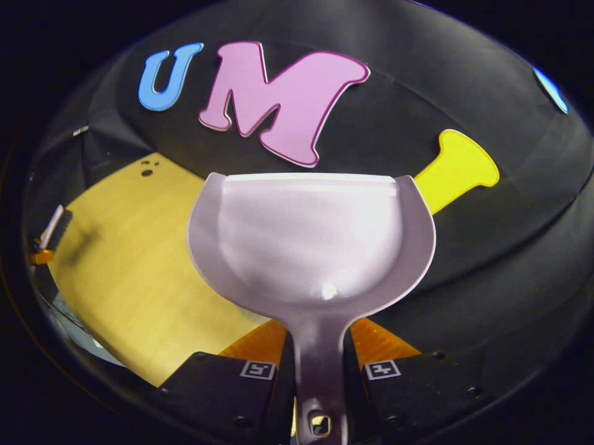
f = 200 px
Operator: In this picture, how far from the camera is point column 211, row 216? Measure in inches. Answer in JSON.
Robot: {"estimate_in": 6.5}
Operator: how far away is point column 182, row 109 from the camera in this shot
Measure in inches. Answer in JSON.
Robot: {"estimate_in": 15.5}
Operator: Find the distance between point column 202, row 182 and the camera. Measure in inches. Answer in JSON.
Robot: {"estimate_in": 27.6}
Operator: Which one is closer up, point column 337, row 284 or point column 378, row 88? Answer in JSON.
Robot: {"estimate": "point column 337, row 284"}
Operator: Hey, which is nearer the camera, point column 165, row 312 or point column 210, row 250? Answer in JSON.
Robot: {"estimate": "point column 210, row 250"}
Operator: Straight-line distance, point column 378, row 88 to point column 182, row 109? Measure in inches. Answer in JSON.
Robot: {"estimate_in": 19.4}
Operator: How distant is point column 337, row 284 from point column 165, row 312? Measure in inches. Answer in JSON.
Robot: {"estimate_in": 17.1}
